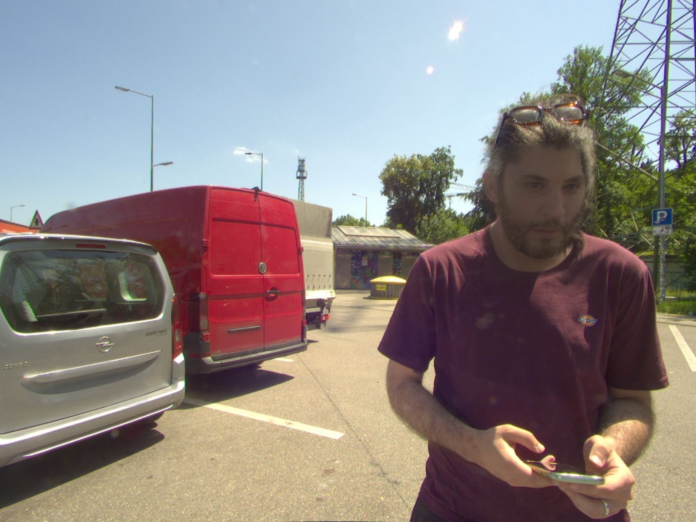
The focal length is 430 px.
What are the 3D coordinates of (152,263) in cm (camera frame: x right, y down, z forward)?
(-188, 2, 375)

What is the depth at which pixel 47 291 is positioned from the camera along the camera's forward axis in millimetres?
2917

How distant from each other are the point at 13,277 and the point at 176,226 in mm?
2375

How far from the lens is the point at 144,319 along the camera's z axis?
355 centimetres

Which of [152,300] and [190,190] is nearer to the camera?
[152,300]

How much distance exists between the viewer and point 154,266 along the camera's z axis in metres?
3.74

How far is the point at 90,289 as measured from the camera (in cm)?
314

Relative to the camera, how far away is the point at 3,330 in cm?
263

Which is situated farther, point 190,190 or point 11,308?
point 190,190

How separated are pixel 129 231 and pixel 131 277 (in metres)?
2.51

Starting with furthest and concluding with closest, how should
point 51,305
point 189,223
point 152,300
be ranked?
point 189,223
point 152,300
point 51,305

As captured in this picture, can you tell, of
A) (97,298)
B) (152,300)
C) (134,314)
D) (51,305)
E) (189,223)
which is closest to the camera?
(51,305)

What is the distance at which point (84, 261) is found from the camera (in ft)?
10.3

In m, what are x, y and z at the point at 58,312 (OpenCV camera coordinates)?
(-2.18, 0.36, 2.94)

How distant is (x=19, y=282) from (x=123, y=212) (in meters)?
3.11

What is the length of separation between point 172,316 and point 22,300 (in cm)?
119

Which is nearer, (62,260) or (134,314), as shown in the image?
(62,260)

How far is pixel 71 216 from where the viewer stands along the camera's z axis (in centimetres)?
671

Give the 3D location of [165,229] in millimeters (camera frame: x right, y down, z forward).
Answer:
(-2424, -370, 5174)

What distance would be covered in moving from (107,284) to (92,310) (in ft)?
3.46

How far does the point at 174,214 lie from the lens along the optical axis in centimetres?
511

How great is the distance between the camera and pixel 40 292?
3123mm

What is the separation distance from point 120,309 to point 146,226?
242cm
